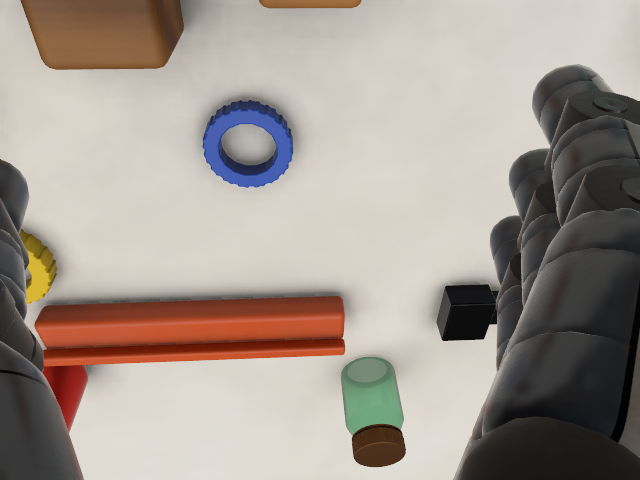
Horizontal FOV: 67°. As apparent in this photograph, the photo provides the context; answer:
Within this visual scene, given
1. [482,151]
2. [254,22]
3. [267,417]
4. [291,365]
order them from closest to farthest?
[254,22], [482,151], [291,365], [267,417]

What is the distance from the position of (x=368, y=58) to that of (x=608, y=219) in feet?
0.831

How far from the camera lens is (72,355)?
40.9cm

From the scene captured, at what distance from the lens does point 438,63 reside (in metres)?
0.301

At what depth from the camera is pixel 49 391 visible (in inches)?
3.13

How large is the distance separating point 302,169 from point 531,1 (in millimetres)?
173

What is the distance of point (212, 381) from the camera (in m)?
0.504

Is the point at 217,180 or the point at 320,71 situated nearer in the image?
the point at 320,71

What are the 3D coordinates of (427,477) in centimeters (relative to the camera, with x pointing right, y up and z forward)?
(15.0, -33.2, 67.8)

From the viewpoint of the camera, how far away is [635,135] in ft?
0.290

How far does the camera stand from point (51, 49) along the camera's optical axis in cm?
22.6

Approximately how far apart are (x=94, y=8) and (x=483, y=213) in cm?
29.3

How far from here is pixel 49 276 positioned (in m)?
0.378

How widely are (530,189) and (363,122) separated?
213 mm

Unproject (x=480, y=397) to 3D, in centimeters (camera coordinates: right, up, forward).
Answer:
(18.3, -17.9, 55.1)

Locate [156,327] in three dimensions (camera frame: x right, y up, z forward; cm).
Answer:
(-13.7, -7.3, 40.6)

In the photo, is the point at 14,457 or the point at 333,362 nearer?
the point at 14,457

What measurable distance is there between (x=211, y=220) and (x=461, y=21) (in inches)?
8.60

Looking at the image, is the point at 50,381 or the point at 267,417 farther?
the point at 267,417

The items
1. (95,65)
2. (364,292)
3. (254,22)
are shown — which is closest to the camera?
(95,65)

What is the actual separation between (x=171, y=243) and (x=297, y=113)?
0.148 metres

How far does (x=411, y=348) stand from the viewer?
0.486 metres

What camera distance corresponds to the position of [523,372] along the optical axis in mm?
52
